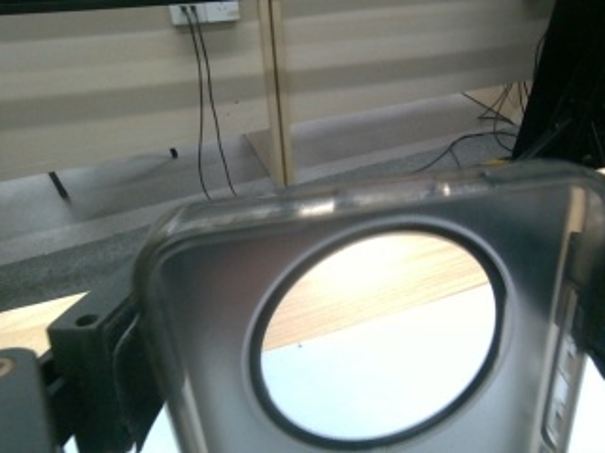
Q: I need to know which is nearer the camera, the spot at pixel x=231, y=59 or the spot at pixel x=312, y=108. Format: JSON
A: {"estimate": "spot at pixel x=231, y=59"}
Q: 3 metres: is the spot at pixel x=17, y=257 farther than that from the camera? Format: JSON
A: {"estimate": false}
Q: From where the camera is, is the spot at pixel x=10, y=31 the more distant one compared to the spot at pixel x=420, y=104? Format: JSON
A: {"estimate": false}
